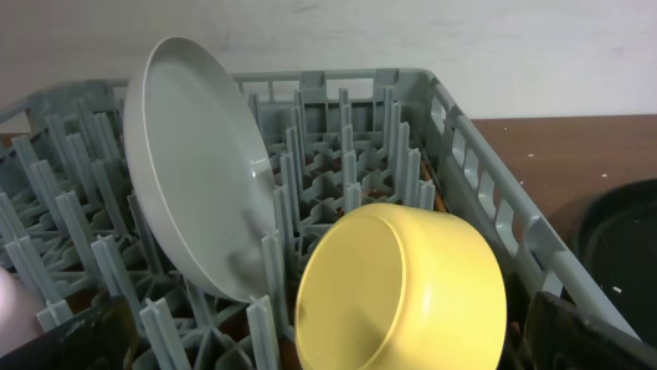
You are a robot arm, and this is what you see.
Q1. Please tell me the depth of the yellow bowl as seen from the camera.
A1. Roughly 17.2 centimeters

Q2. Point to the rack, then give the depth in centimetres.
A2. (481, 185), 31.6 centimeters

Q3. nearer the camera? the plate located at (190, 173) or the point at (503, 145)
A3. The plate located at (190, 173)

